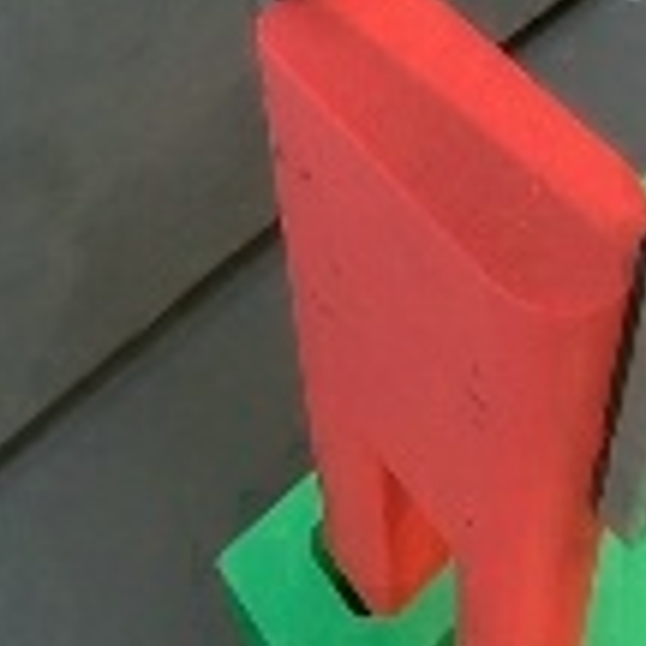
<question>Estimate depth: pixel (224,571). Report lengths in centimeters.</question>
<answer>Roughly 23.5 centimeters from the viewpoint.</answer>
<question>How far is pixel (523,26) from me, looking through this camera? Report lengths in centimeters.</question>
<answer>Looks like 40.8 centimeters.</answer>
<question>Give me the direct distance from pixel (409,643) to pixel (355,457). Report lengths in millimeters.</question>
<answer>I'd say 58 millimeters.</answer>
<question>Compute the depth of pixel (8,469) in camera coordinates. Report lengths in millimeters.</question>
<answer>Looks like 325 millimeters.</answer>
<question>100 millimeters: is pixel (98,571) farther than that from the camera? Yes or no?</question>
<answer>Yes</answer>
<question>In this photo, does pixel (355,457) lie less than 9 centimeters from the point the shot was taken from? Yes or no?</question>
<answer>No</answer>
